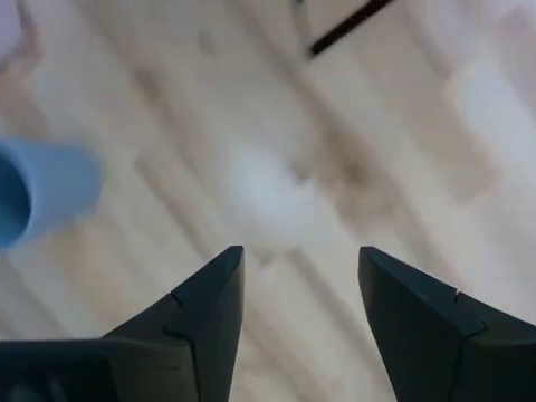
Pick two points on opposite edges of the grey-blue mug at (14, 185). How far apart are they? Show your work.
True span: about 7.9 cm
Edges: (14, 139), (14, 243)
Span in pixels = 243 - 139 = 104 px
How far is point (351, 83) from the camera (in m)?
0.311
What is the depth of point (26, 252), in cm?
37.9
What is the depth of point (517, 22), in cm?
28.7
